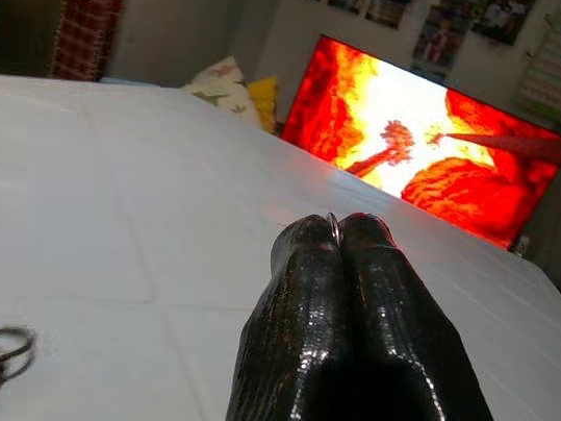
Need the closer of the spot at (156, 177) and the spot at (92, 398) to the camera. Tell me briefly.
It looks like the spot at (92, 398) is nearer.
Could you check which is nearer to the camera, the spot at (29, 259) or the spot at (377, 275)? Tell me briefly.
Closer: the spot at (377, 275)
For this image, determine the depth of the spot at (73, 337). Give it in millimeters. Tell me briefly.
Somewhere near 197 millimeters.
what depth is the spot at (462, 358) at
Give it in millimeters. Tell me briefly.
It's 61 millimeters away.
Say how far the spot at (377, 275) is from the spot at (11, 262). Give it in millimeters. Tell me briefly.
Straight line: 224 millimeters.
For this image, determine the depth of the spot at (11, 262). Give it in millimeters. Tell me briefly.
Its depth is about 227 millimeters.
